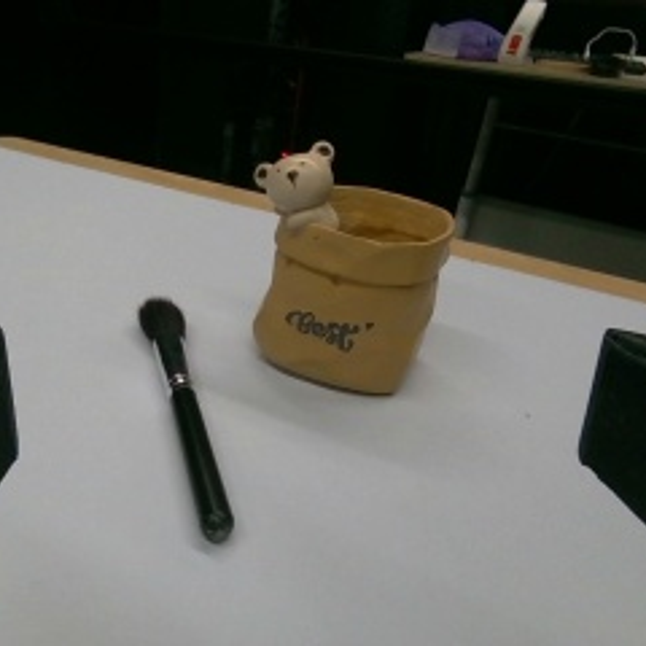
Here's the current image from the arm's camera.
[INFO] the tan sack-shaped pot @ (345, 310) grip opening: 7.1 centimetres.
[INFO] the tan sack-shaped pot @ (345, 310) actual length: 10.0 centimetres.
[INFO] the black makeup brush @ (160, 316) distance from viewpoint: 29.7 centimetres.
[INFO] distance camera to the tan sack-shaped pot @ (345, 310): 25.1 centimetres.
